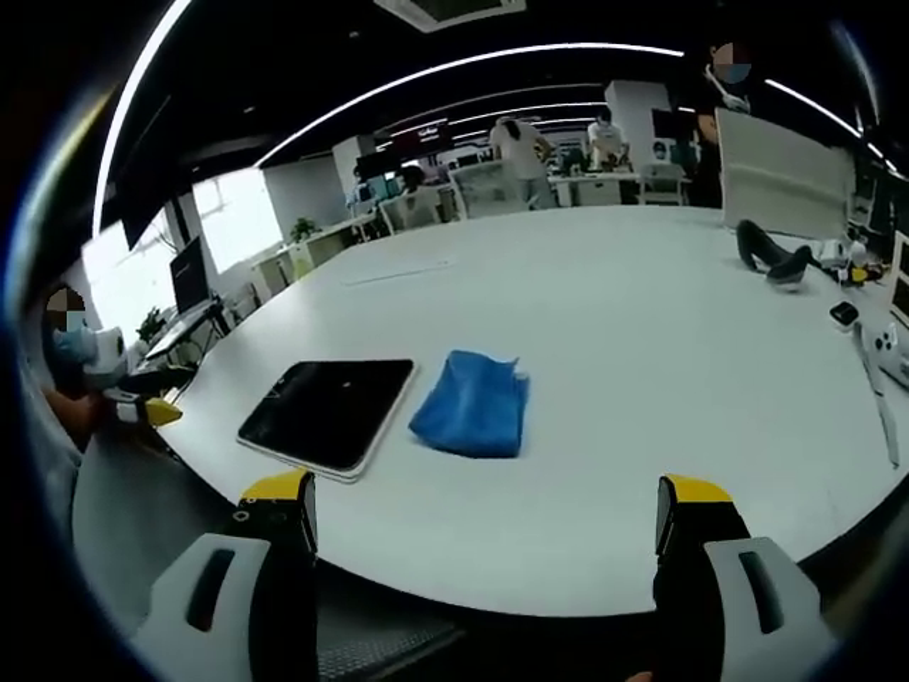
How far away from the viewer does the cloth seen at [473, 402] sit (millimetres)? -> In this image, the depth of the cloth seen at [473, 402] is roughly 253 mm.
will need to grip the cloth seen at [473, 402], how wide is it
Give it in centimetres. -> The cloth seen at [473, 402] has a width of 9.0 cm.
